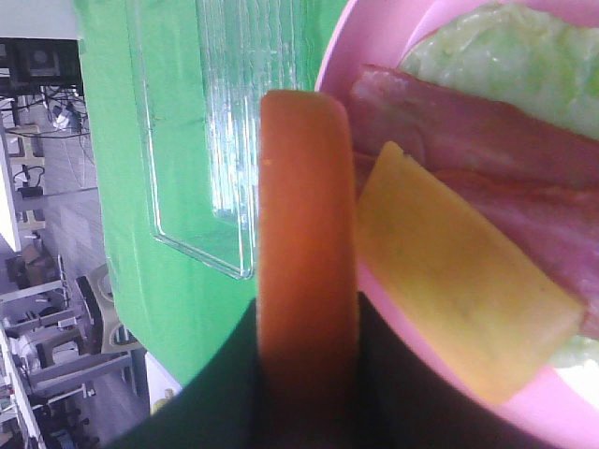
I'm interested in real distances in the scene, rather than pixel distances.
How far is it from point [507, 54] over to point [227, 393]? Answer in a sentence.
The distance from point [507, 54] to point [227, 393] is 12.5 centimeters.
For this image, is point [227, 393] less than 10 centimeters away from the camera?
yep
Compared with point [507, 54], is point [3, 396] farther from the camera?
yep
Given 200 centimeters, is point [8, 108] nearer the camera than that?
nope
